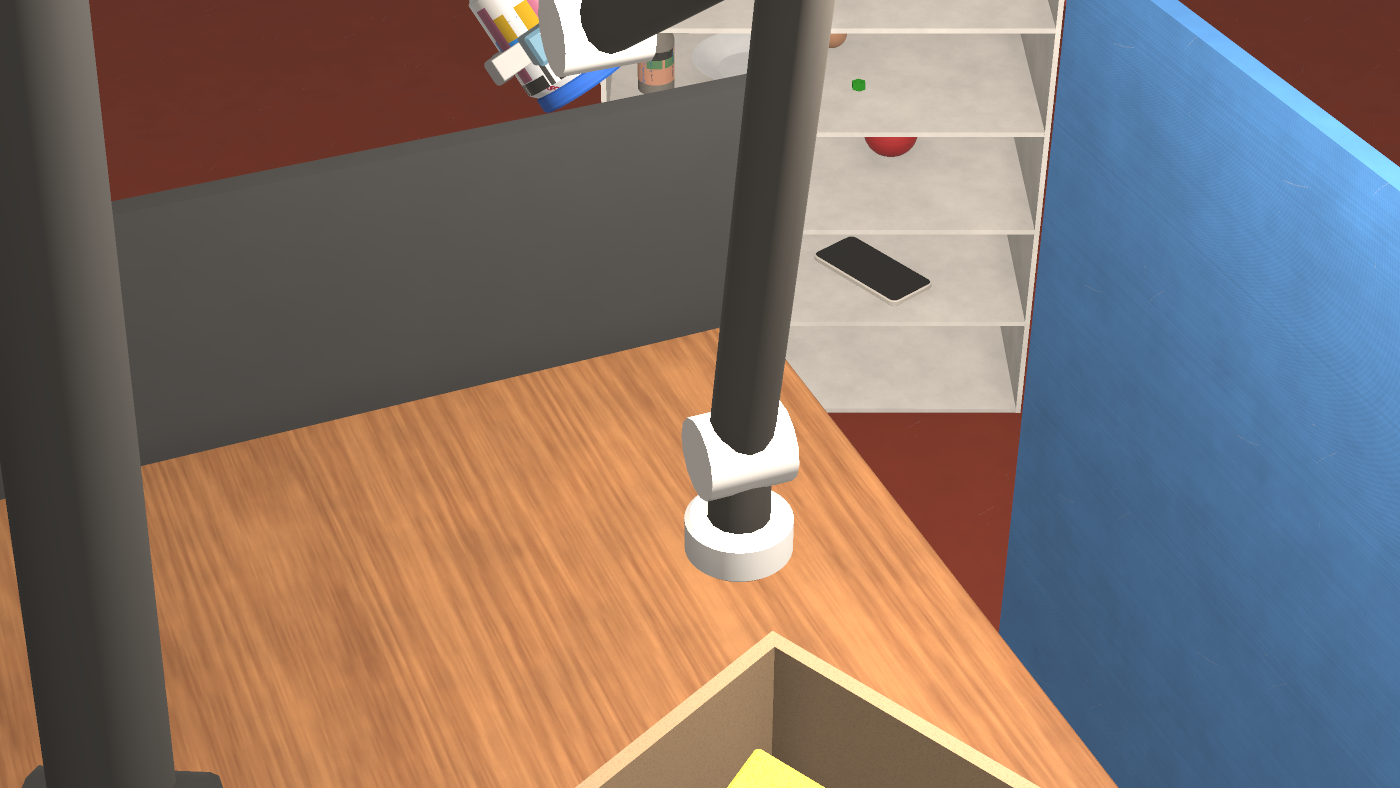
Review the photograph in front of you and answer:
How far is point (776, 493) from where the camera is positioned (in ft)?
5.375

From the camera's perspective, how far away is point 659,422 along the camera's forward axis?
5.790 feet

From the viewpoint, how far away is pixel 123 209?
1596 millimetres

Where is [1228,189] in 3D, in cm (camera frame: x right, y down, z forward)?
(40.7, -15.7, 168.8)

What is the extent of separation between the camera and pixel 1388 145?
347.5cm

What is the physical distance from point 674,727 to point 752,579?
0.294 meters

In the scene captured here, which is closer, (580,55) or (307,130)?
(580,55)

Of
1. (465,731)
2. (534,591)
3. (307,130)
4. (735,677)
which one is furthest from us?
(307,130)

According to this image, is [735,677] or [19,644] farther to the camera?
[19,644]

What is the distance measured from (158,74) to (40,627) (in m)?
2.688

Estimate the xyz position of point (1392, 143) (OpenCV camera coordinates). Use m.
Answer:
(1.099, -0.397, 3.480)

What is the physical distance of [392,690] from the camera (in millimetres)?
1517

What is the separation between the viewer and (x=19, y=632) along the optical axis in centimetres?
156.5

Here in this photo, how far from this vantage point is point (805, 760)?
141.1 centimetres

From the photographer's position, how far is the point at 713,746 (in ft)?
4.489

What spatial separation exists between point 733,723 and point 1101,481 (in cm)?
71.4

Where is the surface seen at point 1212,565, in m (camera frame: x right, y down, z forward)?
(0.430, 0.144, 1.841)

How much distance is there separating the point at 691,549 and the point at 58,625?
0.587 meters

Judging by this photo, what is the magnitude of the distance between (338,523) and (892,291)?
1331mm

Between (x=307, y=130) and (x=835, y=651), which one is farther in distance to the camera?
(x=307, y=130)

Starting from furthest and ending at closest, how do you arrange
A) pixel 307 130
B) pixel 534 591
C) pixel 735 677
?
pixel 307 130, pixel 534 591, pixel 735 677

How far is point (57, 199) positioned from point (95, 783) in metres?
0.327

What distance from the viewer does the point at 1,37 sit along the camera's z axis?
98.9 centimetres
